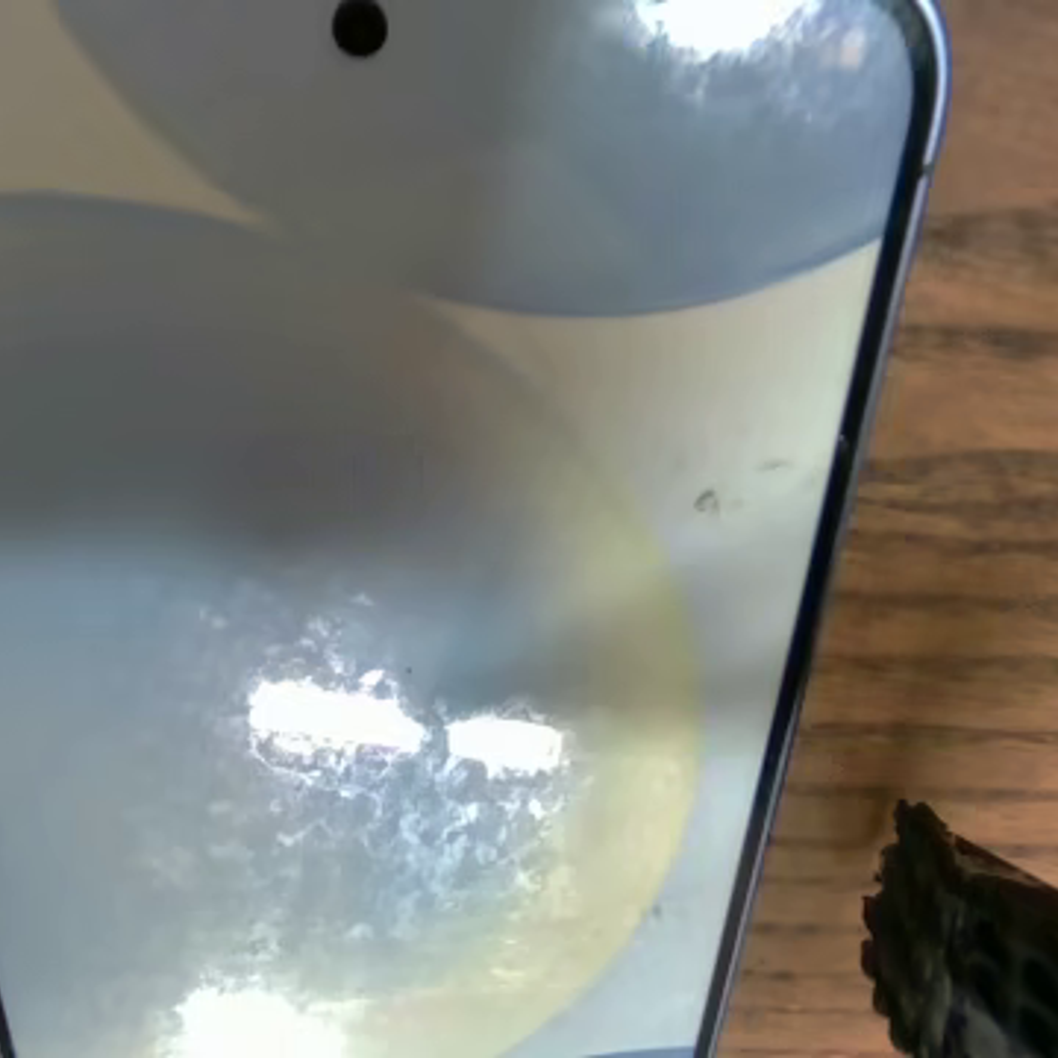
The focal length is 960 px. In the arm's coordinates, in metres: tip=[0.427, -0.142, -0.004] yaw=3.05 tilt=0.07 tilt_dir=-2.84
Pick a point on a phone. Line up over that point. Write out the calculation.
Phone: at (354, 307)
Going straight down, the gripper lands at: (427, 868)
Offset right in the picture ≈ -0.005 m
Offset up in the picture ≈ 0.057 m
Picture right, in the arm's axes = (cos(yaw), sin(yaw)) = (cos(3.05), sin(3.05)) = (-0.996, 0.091)
Picture up, in the arm's axes = (-sin(yaw), cos(yaw)) = (-0.091, -0.996)
Move = offset right × picture right + offset up × picture up = -0.005 × (-0.996, 0.091) + 0.057 × (-0.091, -0.996) = (0.000, -0.057) m
New position = tip + move = (0.427, -0.142) + (0.000, -0.057) = (0.427, -0.199) m
Length of the move = √(0.000² + (-0.057)²) = 0.057 m
Lined up before moving (within 0.02 m)? 0.057 ≥ 0.02, so no
